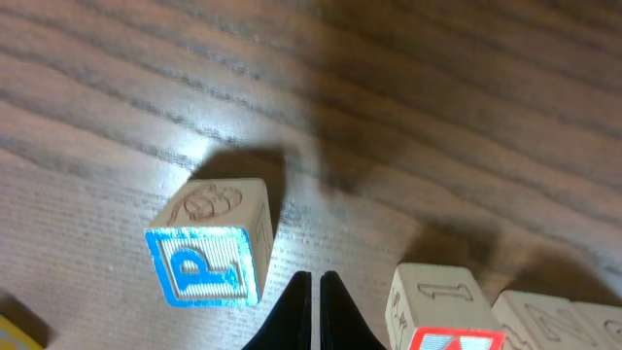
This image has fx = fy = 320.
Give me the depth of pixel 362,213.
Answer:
11.7 cm
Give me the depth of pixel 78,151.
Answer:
10.9 cm
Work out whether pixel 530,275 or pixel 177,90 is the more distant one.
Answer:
pixel 530,275
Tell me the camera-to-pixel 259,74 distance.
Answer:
9.6 cm
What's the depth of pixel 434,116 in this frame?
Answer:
10.1 cm
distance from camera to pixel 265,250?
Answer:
10.6 cm
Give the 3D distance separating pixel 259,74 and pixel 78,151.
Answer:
7.0 cm
